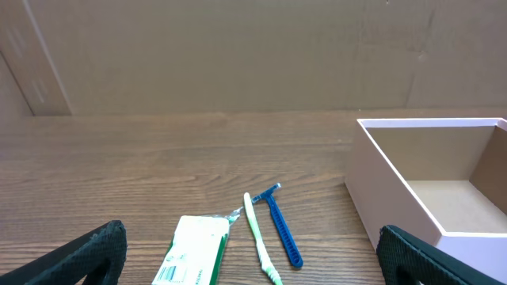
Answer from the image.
Question: After spinning the image half a turn, is the box at (426, 178) on the right-hand side?
Answer: no

Question: To push the box at (426, 178) off the farther of the photo's left and right edges, which side of it do I poke, left or right?
Answer: right

